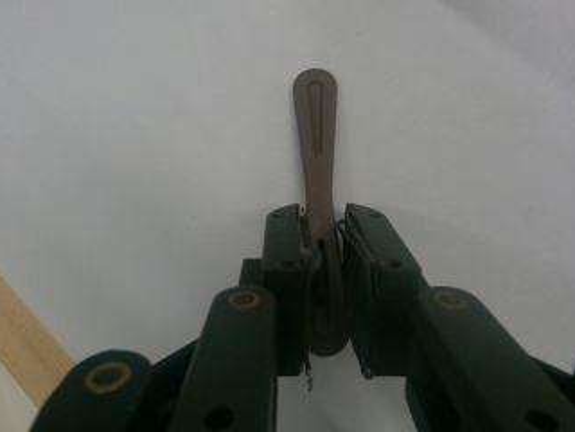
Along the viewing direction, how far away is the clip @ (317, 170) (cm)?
11.5cm or so.

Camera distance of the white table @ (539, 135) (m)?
The depth is 0.111m.

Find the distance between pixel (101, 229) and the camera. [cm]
12.7cm, roughly.

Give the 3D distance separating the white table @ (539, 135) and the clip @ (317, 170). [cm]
approx 6.5cm

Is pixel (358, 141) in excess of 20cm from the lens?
No

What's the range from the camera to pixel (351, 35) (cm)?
Its depth is about 12.3cm.

